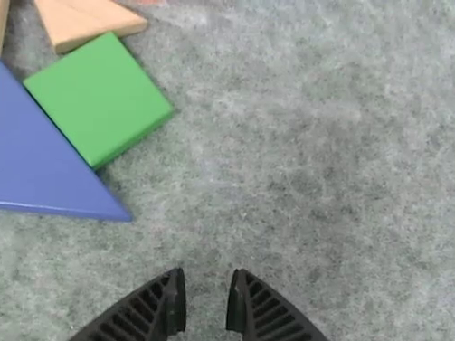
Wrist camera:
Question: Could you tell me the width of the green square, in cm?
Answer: 3.5

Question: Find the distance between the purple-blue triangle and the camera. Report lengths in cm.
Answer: 12.8

